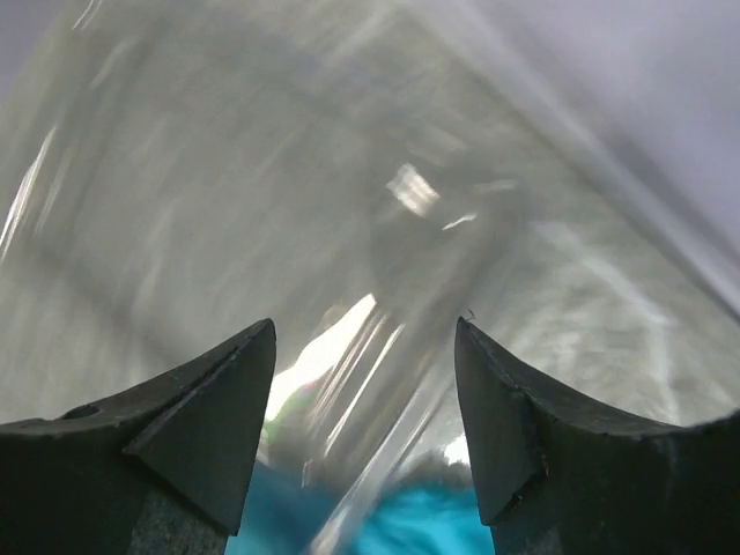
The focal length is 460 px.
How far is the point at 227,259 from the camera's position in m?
0.35

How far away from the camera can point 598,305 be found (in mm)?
286

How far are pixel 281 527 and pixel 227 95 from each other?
324 millimetres

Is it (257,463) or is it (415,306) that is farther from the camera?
(257,463)

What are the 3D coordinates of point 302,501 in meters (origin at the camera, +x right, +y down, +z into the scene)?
(-0.059, 0.174, 0.348)

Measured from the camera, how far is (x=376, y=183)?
1.035 feet

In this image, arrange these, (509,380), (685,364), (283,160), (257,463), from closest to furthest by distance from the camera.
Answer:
(509,380) < (685,364) < (283,160) < (257,463)

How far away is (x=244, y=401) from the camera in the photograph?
0.12 metres

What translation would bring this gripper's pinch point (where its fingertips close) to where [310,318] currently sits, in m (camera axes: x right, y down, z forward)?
(-0.045, 0.014, 0.187)

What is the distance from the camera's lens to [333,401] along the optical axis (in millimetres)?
337

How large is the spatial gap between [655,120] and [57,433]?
0.32 meters

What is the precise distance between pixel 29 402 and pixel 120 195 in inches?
8.59

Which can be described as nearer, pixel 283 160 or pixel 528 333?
pixel 528 333

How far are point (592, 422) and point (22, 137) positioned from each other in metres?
0.49

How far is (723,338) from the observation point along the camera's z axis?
0.883 feet

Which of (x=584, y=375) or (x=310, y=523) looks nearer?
(x=584, y=375)

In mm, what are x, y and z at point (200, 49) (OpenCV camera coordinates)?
(-136, -172, 342)

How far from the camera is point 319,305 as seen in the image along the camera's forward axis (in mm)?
333

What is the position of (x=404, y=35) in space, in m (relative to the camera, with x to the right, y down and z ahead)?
(0.017, -0.161, 0.303)

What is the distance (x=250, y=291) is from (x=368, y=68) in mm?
183

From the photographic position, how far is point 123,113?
36.4 centimetres

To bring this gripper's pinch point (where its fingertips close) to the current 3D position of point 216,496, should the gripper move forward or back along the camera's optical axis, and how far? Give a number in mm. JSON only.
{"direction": "back", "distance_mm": 51}

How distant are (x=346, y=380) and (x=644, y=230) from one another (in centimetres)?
22.1

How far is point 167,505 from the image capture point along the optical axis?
0.249 ft

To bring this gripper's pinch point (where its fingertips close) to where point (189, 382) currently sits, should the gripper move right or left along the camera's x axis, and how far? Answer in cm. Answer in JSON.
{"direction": "left", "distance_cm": 3.4}

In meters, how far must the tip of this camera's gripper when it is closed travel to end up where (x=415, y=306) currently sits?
0.17

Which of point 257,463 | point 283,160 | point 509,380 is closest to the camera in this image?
point 509,380
